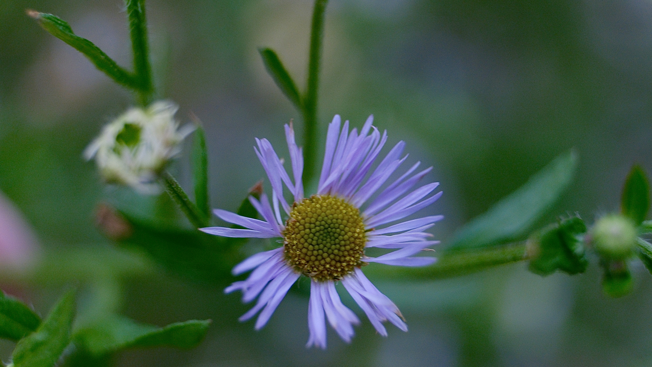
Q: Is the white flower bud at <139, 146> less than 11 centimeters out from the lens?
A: yes
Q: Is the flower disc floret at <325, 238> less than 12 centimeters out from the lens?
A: yes
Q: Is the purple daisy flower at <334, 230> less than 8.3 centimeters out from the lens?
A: yes
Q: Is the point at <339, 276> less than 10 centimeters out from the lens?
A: yes
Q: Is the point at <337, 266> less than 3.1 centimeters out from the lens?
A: no
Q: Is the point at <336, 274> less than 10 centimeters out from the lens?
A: yes
